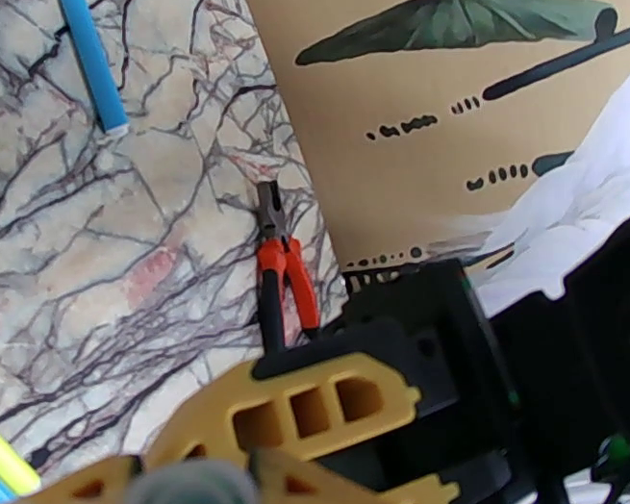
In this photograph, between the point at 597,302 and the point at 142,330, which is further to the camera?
the point at 142,330

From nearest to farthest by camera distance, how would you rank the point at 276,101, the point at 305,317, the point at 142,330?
the point at 142,330 < the point at 305,317 < the point at 276,101

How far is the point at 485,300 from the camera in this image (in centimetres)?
76.2

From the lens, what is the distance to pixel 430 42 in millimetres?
652

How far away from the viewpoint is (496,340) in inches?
6.84

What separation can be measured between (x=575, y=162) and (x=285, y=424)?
2.054 feet

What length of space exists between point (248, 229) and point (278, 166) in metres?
0.100

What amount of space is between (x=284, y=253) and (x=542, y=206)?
32.7 centimetres

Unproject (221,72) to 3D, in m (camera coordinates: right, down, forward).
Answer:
(-0.079, -0.155, 0.538)

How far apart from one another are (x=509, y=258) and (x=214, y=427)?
2.155 feet

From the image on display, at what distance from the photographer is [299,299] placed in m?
0.575

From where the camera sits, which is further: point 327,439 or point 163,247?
point 163,247

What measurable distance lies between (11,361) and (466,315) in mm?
227

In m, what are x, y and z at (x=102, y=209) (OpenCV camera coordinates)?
(-0.127, -0.025, 0.371)

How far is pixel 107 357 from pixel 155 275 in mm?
74

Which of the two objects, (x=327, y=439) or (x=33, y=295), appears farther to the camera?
(x=33, y=295)

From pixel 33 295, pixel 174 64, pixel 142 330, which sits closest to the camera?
pixel 33 295

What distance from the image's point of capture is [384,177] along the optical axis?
729 mm

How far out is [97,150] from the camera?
37.3cm

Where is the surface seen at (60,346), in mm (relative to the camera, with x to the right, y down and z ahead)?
(-132, 53, 320)

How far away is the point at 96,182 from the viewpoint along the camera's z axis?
14.46 inches

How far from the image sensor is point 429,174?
28.17 inches

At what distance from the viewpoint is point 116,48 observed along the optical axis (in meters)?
0.406
